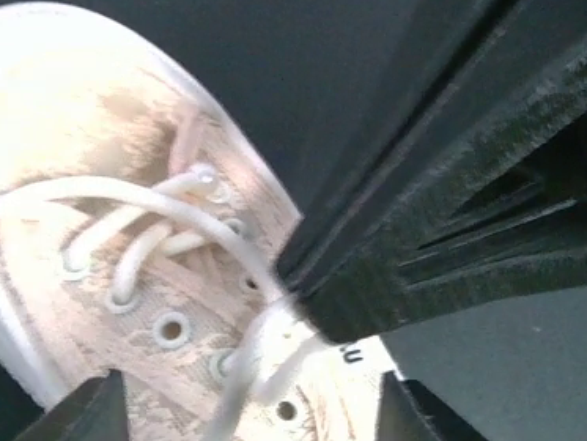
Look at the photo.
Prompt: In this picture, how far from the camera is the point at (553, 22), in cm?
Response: Around 8.9 centimeters.

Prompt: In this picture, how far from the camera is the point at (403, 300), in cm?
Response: Around 10.5 centimeters.

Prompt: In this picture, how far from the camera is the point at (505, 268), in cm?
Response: Around 10.8 centimeters.

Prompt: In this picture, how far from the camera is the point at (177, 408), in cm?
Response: Around 13.4 centimeters.

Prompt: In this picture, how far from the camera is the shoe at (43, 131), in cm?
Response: Around 17.0 centimeters.

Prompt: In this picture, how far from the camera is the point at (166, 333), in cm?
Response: Around 14.3 centimeters.

